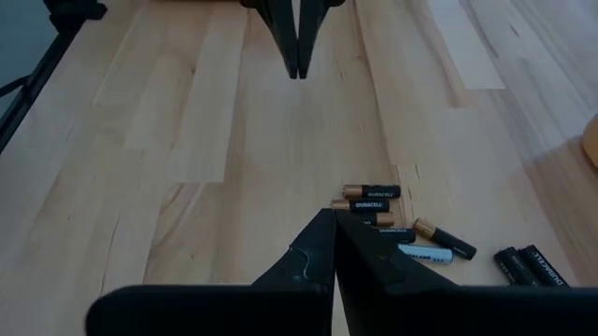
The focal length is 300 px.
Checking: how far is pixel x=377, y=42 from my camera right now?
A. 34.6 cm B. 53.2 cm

A

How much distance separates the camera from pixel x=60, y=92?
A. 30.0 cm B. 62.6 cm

A

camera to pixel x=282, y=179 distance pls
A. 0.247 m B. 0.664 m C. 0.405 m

A

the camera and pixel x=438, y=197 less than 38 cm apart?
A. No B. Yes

B

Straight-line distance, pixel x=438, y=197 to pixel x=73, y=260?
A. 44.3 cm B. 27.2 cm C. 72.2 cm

B

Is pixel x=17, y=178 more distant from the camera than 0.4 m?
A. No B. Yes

A

